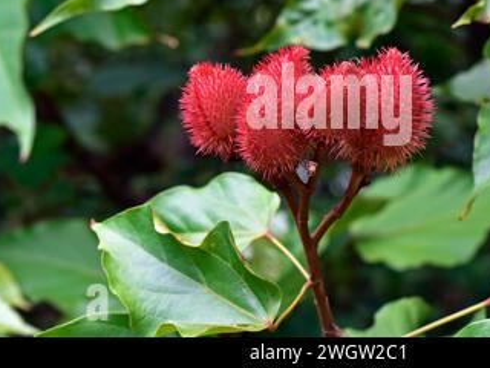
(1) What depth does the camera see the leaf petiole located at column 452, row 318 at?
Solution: approx. 59.6 centimeters
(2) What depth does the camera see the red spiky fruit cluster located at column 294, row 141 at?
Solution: approx. 54.3 centimeters
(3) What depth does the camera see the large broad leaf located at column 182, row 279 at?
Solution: approx. 57.5 centimeters
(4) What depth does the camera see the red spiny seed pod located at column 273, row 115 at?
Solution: approx. 54.0 centimeters
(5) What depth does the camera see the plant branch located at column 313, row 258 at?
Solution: approx. 55.9 centimeters
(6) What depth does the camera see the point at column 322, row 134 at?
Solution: approx. 53.9 centimeters
